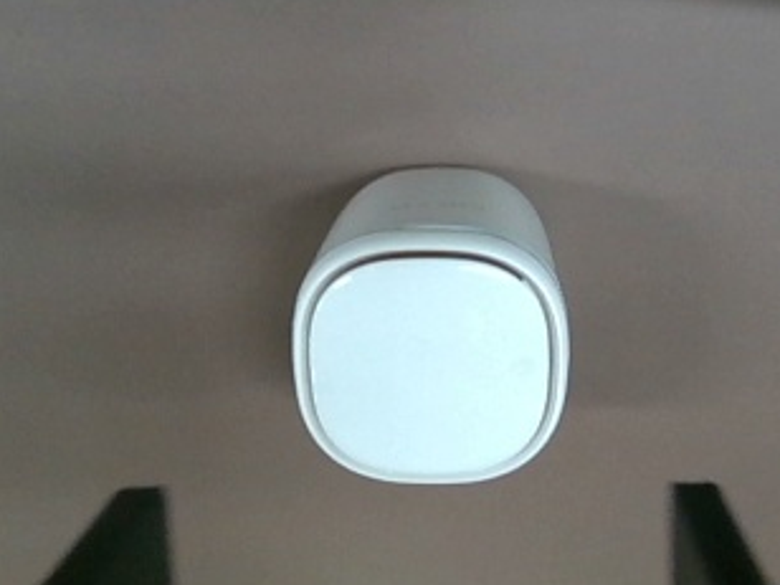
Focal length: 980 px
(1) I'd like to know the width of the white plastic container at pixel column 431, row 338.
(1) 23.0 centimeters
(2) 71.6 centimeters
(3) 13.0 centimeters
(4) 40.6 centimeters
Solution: 3
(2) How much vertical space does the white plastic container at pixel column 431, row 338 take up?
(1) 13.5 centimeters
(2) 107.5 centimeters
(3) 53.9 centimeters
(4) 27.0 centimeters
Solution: 1
